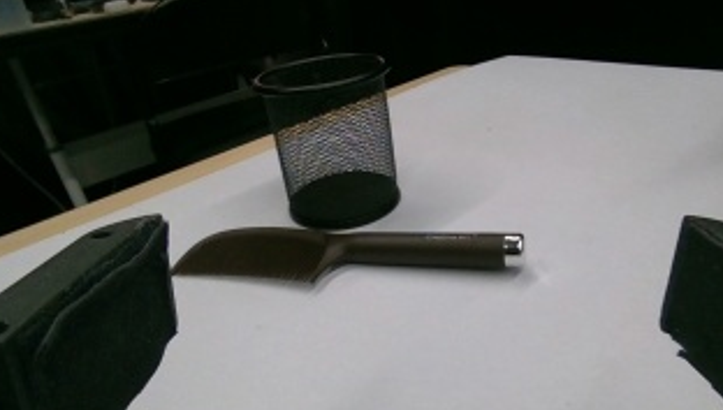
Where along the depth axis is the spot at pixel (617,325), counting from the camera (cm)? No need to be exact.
23 cm
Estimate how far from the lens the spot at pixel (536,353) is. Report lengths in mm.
220 mm
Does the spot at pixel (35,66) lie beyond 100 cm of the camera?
Yes
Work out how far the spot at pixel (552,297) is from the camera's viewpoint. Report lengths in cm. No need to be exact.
25 cm
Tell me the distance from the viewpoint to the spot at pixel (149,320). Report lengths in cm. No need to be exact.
8 cm
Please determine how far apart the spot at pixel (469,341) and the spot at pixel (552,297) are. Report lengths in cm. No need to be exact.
5 cm
